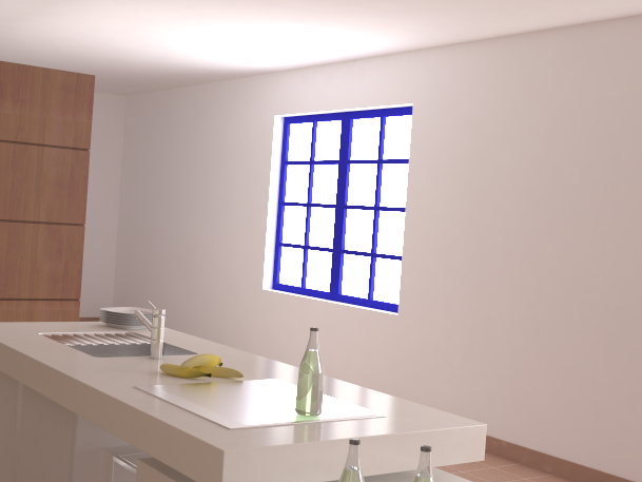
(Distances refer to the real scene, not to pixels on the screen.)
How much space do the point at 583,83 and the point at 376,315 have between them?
221 centimetres

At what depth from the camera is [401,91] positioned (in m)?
6.40

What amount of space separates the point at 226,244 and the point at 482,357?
10.5ft

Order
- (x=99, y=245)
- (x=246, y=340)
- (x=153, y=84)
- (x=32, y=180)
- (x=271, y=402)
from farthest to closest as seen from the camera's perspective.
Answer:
(x=99, y=245)
(x=153, y=84)
(x=246, y=340)
(x=32, y=180)
(x=271, y=402)

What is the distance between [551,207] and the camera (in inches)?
208

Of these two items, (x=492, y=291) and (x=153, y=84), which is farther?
(x=153, y=84)

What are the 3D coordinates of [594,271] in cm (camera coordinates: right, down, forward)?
(147, 16, 504)

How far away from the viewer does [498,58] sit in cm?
568

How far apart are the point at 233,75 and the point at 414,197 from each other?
252 cm

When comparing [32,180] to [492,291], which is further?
[492,291]

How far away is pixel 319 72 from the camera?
7.18 meters

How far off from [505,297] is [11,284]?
9.14 ft

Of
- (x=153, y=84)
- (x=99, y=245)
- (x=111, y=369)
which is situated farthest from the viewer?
(x=99, y=245)

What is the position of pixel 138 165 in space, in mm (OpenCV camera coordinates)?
(-1907, -794, 9768)

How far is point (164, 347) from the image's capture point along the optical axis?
3643 millimetres

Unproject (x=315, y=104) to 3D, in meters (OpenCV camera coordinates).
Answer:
(-0.04, -1.05, 7.21)

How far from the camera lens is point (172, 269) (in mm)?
9038

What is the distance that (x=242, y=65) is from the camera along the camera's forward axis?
294 inches

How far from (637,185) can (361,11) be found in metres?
1.77

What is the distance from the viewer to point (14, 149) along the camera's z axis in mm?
4749

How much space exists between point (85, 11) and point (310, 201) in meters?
2.41

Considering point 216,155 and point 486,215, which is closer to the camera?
point 486,215

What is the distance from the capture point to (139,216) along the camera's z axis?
9691mm
